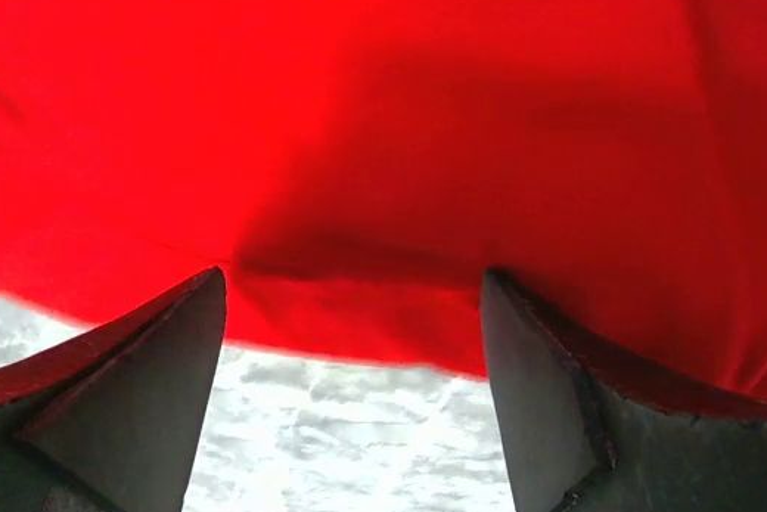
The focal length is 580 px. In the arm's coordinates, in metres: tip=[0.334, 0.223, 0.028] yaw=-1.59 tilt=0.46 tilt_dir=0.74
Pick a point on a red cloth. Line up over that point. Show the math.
Red cloth: at (351, 83)
Where the gripper would land: (363, 263)
Gap right in the picture ≈ -0.002 m
Gap up in the picture ≈ 0.050 m
Picture right, in the arm's axes = (cos(yaw), sin(yaw)) = (cos(-1.59), sin(-1.59)) = (-0.019, -1.000)
Picture up, in the arm's axes = (-sin(yaw), cos(yaw)) = (1.000, -0.019)
Move = gap right * picture right + gap up * picture up = -0.002 * (-0.019, -1.000) + 0.050 * (1.000, -0.019) = (0.050, 0.001) m
Target = tip + move = (0.334, 0.223) + (0.050, 0.001) = (0.384, 0.224) m
Distance to move = sqrt(0.050^2 + 0.001^2) = 0.050 m
Lined up already (within 0.02 m)? 0.050 >= 0.02, so no
